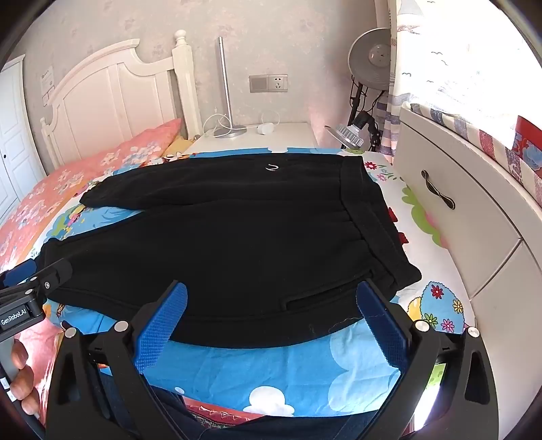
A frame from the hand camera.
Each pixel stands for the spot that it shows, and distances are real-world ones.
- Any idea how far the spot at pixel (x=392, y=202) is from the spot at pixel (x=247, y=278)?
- 31.7 centimetres
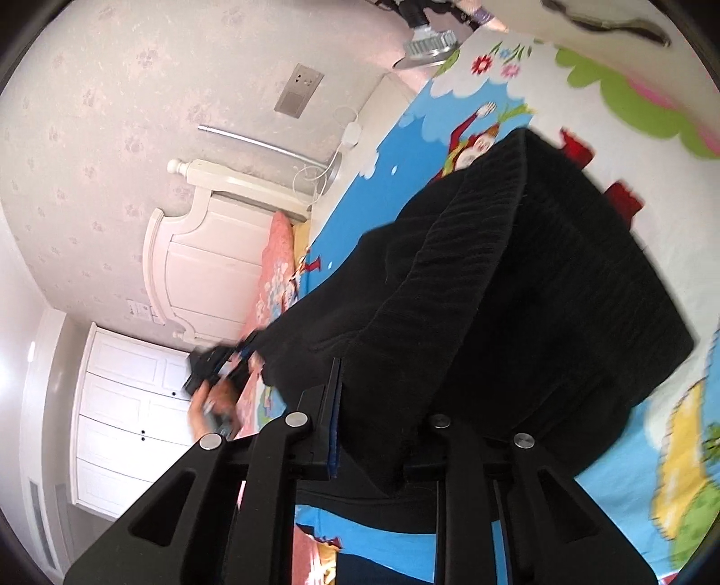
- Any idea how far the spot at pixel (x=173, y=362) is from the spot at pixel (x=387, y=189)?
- 244.1 centimetres
